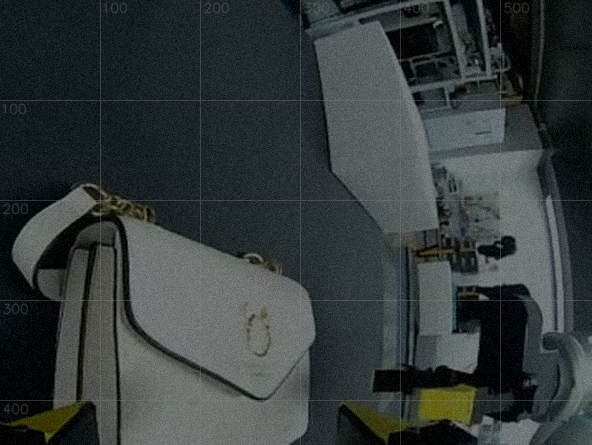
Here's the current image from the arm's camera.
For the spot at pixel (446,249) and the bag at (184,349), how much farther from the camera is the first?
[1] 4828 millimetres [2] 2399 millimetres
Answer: 1
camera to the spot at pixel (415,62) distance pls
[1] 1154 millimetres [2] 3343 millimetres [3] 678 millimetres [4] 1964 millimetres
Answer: 2
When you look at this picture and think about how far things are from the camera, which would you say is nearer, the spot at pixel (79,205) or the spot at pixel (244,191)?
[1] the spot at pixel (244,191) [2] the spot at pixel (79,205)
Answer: 2
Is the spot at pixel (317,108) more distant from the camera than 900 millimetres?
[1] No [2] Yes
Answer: 1
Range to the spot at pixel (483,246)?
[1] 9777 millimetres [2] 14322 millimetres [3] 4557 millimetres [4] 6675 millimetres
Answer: 3
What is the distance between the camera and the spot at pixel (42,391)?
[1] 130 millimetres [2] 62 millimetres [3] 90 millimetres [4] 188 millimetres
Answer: 1
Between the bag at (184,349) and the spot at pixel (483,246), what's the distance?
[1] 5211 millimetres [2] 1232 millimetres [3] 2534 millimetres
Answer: 1
